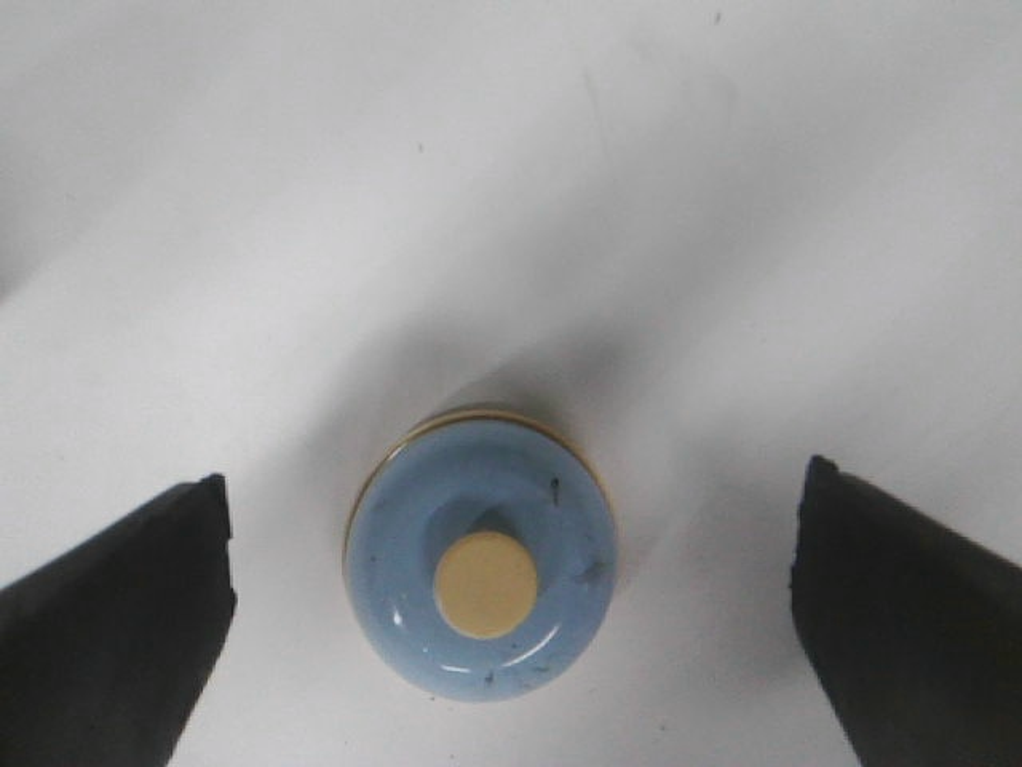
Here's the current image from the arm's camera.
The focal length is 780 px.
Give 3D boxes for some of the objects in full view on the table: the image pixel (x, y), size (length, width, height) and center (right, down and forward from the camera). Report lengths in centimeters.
- blue round knob: [481, 550], [5.5, 5.3, 4.2], [-0.6, 3.4, 16.9] cm

